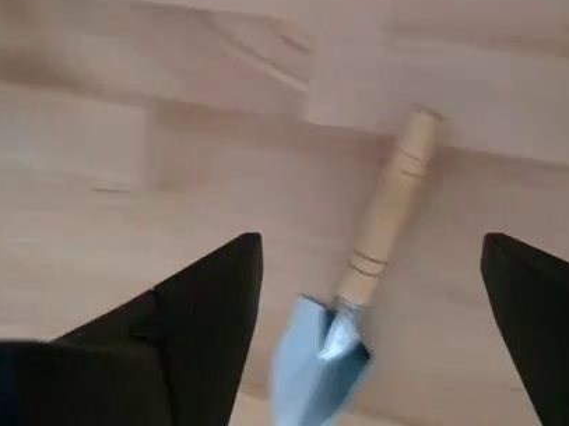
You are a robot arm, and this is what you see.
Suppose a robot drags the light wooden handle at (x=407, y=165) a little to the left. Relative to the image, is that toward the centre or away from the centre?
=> Toward the centre
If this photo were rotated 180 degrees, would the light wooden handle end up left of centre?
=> Yes
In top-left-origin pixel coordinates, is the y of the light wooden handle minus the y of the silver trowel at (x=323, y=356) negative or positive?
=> Negative
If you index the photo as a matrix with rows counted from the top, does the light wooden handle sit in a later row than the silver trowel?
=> No
